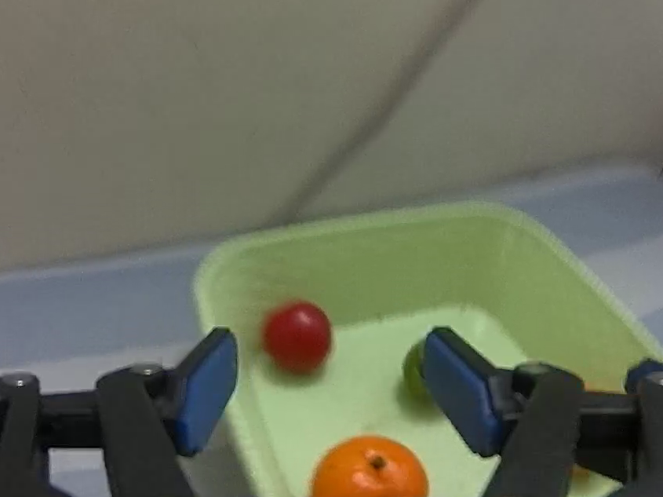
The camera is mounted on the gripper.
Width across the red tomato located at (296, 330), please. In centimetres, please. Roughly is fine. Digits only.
3

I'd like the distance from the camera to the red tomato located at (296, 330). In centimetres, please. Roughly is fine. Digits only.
24

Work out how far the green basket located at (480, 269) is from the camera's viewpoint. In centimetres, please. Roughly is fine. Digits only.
30

